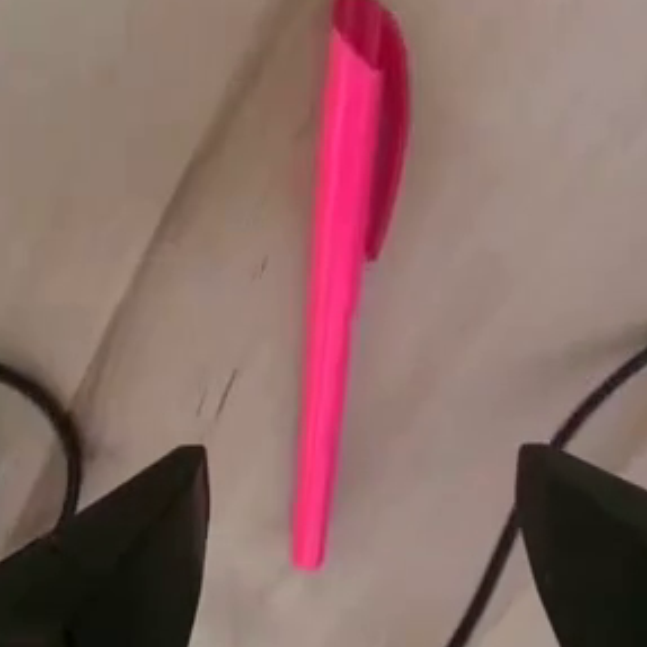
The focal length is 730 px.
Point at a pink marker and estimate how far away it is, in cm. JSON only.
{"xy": [343, 260], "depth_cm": 15.6}
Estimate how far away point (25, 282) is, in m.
0.158
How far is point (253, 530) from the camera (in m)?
0.195
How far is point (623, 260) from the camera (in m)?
0.171
